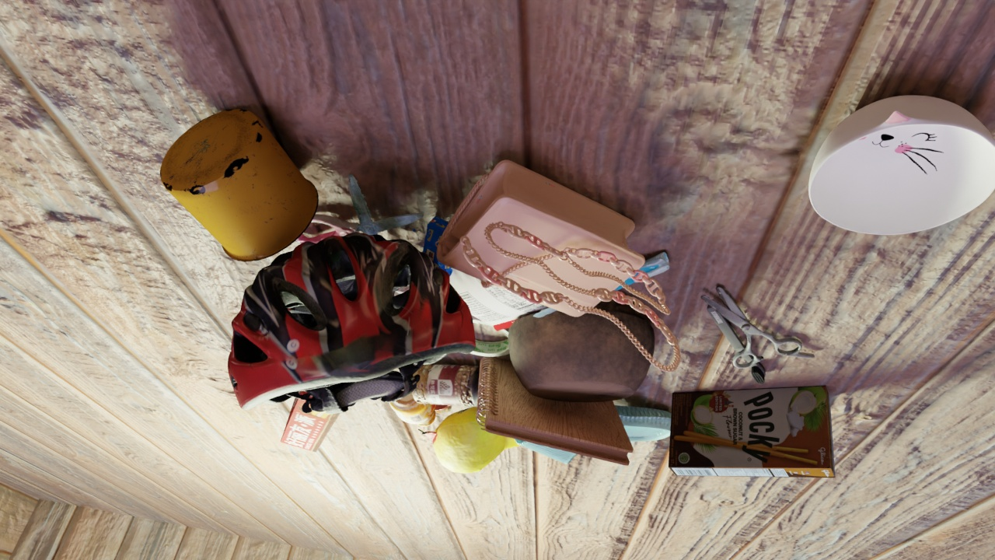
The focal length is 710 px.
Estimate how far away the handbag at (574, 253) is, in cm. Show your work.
Edges: (441, 236), (681, 353)
True size across the line of sight ≈ 22.2 cm
Apparent size = sqrt((681 - 441)^2 + (353 - 236)^2) = 267 px
Distance = focal length * true size / apparent size = 710 * 22.2 / 267 = 59.0 cm
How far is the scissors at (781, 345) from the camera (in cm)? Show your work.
Edges: (715, 290), (812, 357)
True size across the line of sight ≈ 12.4 cm
Apparent size = sqrt((812 - 715)^2 + (357 - 290)^2) = 118 px
Distance = focal length * true size / apparent size = 710 * 12.4 / 118 = 74.6 cm
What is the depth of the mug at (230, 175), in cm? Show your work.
Edges: (190, 127), (290, 244)
True size across the line of sight ≈ 13.6 cm
Apparent size = sqrt((290 - 190)^2 + (244 - 127)^2) = 154 px
Distance = focal length * true size / apparent size = 710 * 13.6 / 154 = 62.7 cm
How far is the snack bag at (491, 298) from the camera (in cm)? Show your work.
Edges: (448, 271), (545, 307)
True size across the line of sight ≈ 10.8 cm
Apparent size = sqrt((545 - 448)^2 + (307 - 271)^2) = 103 px
Distance = focal length * true size / apparent size = 710 * 10.8 / 103 = 74.4 cm
